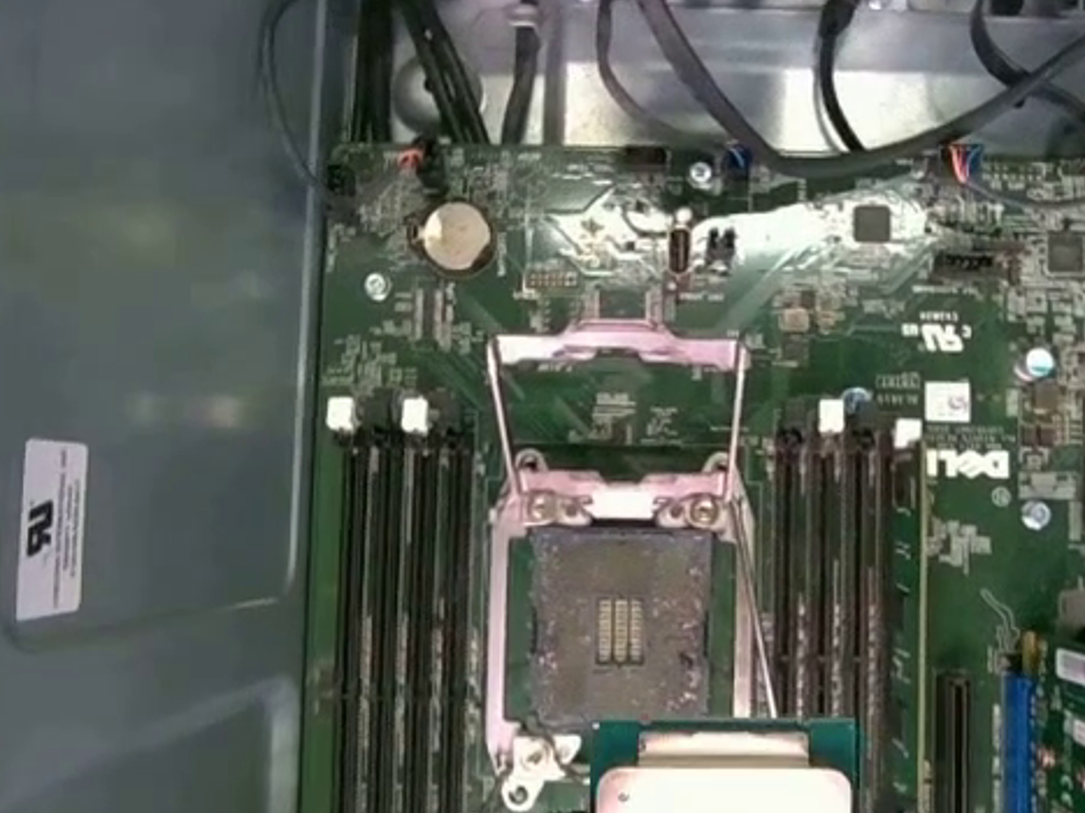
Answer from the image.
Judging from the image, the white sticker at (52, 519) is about 0.030 m long.
